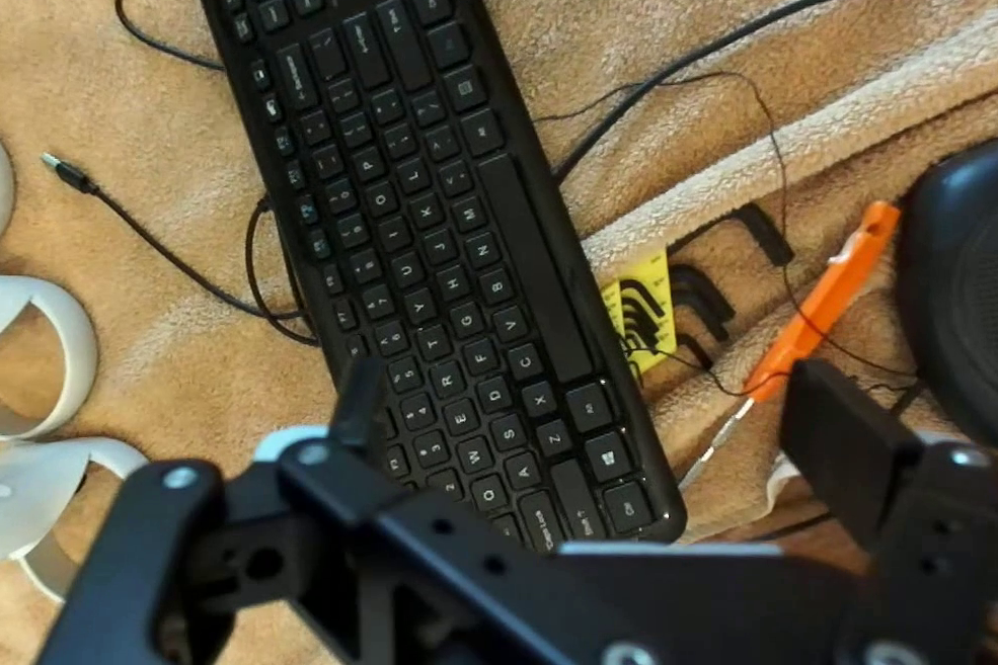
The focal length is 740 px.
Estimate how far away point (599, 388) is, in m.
0.341
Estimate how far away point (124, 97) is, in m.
0.434
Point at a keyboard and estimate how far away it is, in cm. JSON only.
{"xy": [447, 283], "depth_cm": 35.8}
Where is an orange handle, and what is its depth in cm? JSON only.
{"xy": [852, 263], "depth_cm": 32.7}
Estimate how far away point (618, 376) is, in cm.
34.2
